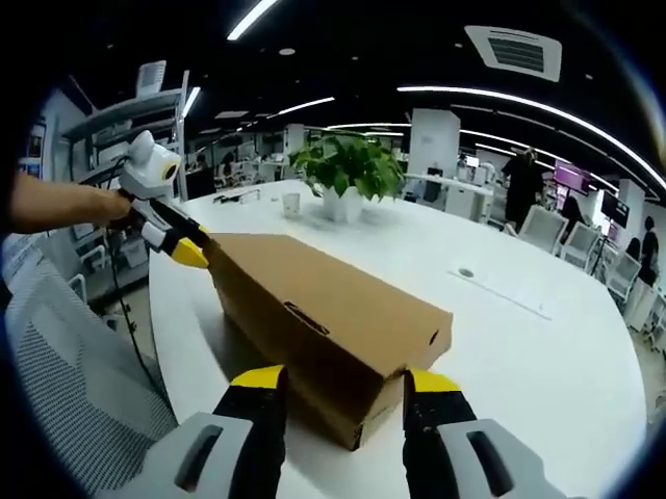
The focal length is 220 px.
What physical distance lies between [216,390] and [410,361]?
0.231 m

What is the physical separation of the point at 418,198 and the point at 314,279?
475.7 cm

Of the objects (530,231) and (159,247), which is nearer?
(159,247)

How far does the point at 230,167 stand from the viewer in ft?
16.617

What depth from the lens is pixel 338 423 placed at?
0.455ft

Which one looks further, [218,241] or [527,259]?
[527,259]

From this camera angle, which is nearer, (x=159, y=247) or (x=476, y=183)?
(x=159, y=247)

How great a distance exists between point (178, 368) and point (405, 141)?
653.7cm

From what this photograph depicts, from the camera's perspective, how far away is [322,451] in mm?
157

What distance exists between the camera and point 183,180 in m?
1.488

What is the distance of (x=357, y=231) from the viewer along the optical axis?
0.679m

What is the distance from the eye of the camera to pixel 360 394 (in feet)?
0.339

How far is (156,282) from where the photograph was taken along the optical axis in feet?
1.241

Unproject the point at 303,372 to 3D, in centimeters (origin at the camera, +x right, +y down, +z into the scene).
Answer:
(-2.7, 7.3, 13.7)

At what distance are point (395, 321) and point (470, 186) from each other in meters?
3.540

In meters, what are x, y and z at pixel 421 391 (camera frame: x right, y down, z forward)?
(0.034, 0.053, 0.079)

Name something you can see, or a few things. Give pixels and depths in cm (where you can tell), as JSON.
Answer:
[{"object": "small white cup", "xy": [291, 204], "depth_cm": 76.4}, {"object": "box", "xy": [323, 312], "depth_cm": 13.5}, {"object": "grey mesh chair", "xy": [62, 364]}, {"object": "potted plant", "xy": [349, 166], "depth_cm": 61.2}]

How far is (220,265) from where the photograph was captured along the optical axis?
0.216m
